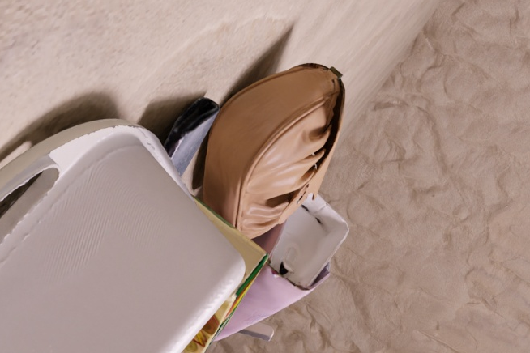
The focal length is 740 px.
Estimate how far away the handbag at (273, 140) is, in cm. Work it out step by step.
Endpoints: (313, 63), (250, 238)
Real size ≈ 18.7 cm
Size in pixels = √((313 − 250)² + (238 − 63)²) = 186 px
Distance from the camera = focal length × real size ÷ size in pixels = 740 × 18.7 ÷ 186 = 74.4 cm
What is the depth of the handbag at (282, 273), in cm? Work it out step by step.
Endpoints: (310, 195), (221, 339)
Real size ≈ 20.8 cm
Size in pixels = √((310 − 221)² + (339 − 195)²) = 169 px
Distance from the camera = focal length × real size ÷ size in pixels = 740 × 20.8 ÷ 169 = 91.1 cm
